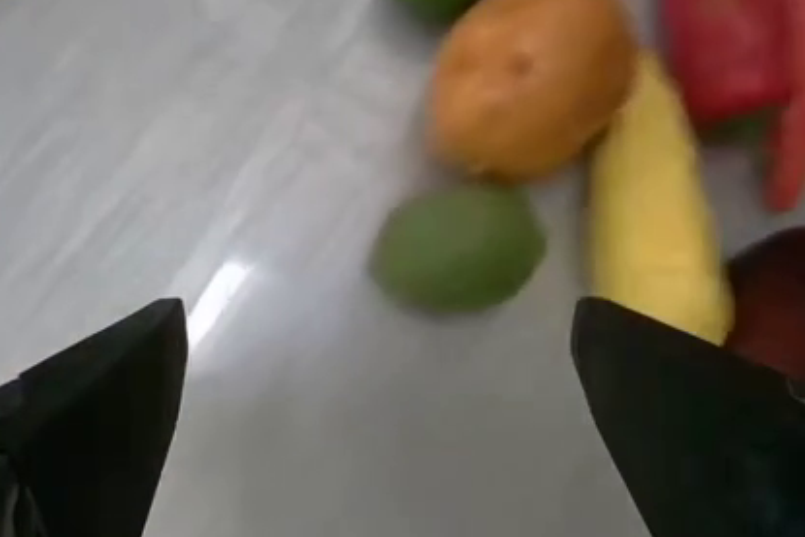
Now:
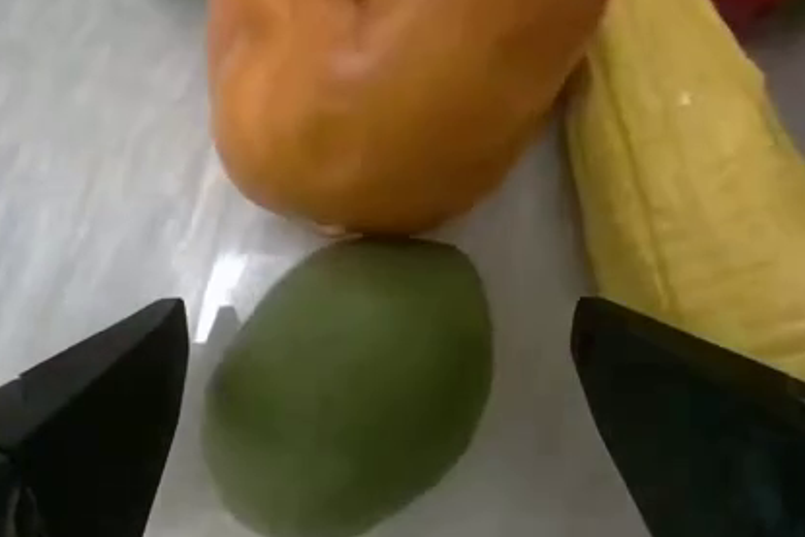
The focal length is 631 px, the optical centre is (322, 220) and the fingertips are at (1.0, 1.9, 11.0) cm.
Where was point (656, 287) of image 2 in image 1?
[615, 242]
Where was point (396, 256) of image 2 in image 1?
[495, 191]
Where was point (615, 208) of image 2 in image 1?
[606, 201]
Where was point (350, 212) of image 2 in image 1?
[491, 161]
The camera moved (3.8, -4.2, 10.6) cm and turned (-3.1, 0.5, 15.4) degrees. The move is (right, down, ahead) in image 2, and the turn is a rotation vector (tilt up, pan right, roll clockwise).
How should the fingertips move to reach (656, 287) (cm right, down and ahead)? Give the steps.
In image 1: (615, 242)
Lens distortion: small
With the camera's turn undone = (615, 242) rotated by (3.1, -0.5, -15.4) degrees = (600, 130)
Parallax in y = 130 − 287 = -157 px
Pixels from centre = 130 − 220 = -90 px
Depth = (focal length × move down − pixels from centre × move ahead) ÷ parallax = (631 × (-4.2) − (-90) × 10.6) ÷ (-157) = (-2650.2 − (-954)) ÷ (-157) = -1696.2 ÷ (-157) = 10.8 cm
Right of the camera = (x − centre x) × depth ÷ focal length = (656 − 322) × 10.8 ÷ 631 = 5.7 cm
Down from the camera = (y − centre y) × depth ÷ focal length = (287 − 220) × 10.8 ÷ 631 = 1.1 cm
Offset = (right, down, depth) − fingertips = (5.7, 1.1, 10.8) − (1.0, 1.9, 11.0) = (4.7, -0.8, -0.2) cm
Between the fingers? maybe
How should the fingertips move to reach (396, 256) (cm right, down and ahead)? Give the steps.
In image 1: (495, 191)
Lens distortion: small
With the camera's turn undone = (495, 191) rotated by (3.1, -0.5, -15.4) degrees = (472, 113)
Parallax in y = 113 − 256 = -143 px
Pixels from centre = 113 − 220 = -107 px
Depth = (focal length × move down − pixels from centre × move ahead) ÷ parallax = (631 × (-4.2) − (-107) × 10.6) ÷ (-143) = (-2650.2 − (-1134.2)) ÷ (-143) = -1516 ÷ (-143) = 10.6 cm
Right of the camera = (x − centre x) × depth ÷ focal length = (396 − 322) × 10.6 ÷ 631 = 1.2 cm
Down from the camera = (y − centre y) × depth ÷ focal length = (256 − 220) × 10.6 ÷ 631 = 0.6 cm
Offset = (right, down, depth) − fingertips = (1.2, 0.6, 10.6) − (1.0, 1.9, 11.0) = (0.2, -1.3, -0.4) cm
Between the fingers? maybe
